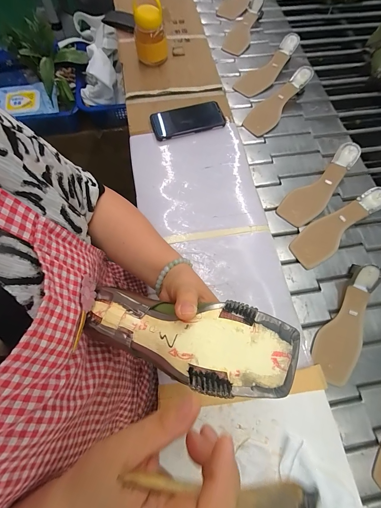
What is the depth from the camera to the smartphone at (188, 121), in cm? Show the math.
Edges: (152, 128), (222, 112)
Actual span parallel to the image plane ≈ 16.6 cm
Span in the image = √((222 − 152)² + (128 − 112)²) = 72 px
Focal length ≈ 250 px
Distance = focal length × actual span / span in the image = 250 × 16.6 / 72 = 57.6 cm
